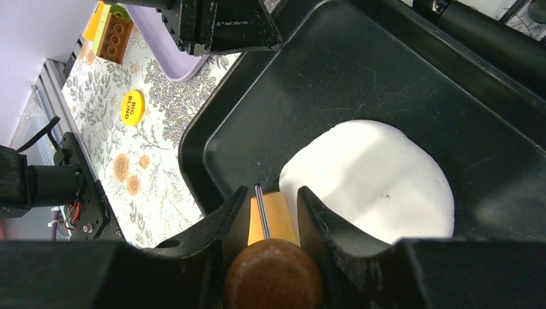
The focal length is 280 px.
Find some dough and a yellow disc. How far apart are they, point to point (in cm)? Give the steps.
Dough: pixel (368, 172), depth ≈ 20.0 cm
Yellow disc: pixel (131, 114), depth ≈ 38.4 cm
Gap across the image ≈ 27.6 cm
Depth gap = 38.4 - 20.0 = 18.4 cm
Straight-line distance = √(gap across the image² + depth gap²) = √(27.6² + 18.4²) = 33.2 cm
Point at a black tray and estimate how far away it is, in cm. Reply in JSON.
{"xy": [368, 64], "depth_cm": 22.0}
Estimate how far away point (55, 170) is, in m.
0.411
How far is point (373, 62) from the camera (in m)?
0.218
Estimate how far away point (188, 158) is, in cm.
30.0
